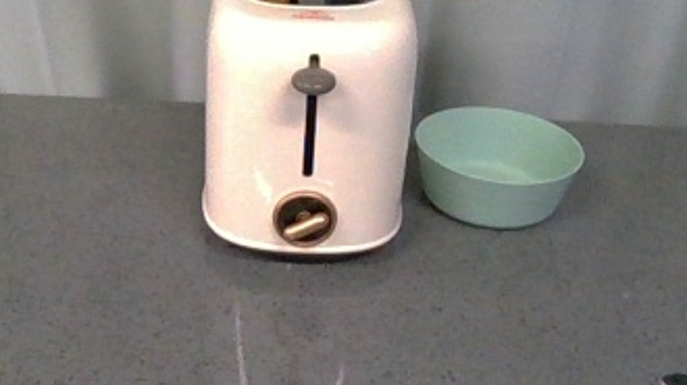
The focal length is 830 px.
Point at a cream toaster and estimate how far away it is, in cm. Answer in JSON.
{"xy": [311, 78], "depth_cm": 45.3}
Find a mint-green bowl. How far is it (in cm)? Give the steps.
Pixel: (525, 161)
Edge pixels: (421, 162), (575, 174)
Apparent size = sqrt((575 - 421)^2 + (174 - 162)^2) = 154 px
Actual size: about 11.3 cm
Depth = focal length * actual size / apparent size = 830 * 11.3 / 154 = 60.9 cm
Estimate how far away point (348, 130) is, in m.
0.487
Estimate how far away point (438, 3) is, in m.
0.728
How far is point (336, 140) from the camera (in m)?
0.491
